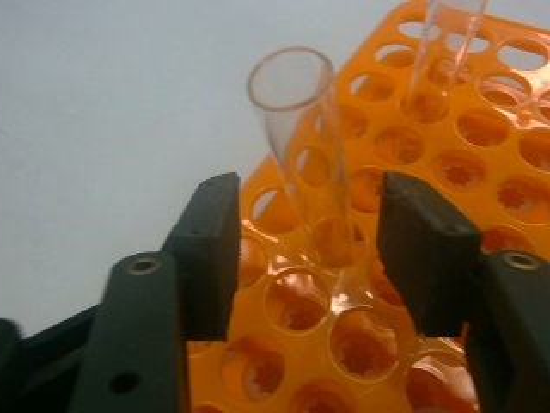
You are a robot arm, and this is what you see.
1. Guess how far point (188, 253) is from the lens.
The depth at point (188, 253) is 7.4 centimetres.
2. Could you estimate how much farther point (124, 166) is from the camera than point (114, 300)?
Subtracting the depth of point (114, 300) from that of point (124, 166) gives 14.5 centimetres.
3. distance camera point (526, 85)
The distance from the camera to point (526, 85) comes out to 14.4 centimetres.
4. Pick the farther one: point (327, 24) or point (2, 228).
Between point (327, 24) and point (2, 228), the one lying at greater depth is point (327, 24).
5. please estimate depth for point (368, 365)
Relative to the camera, point (368, 365) sits at a depth of 10.2 centimetres.
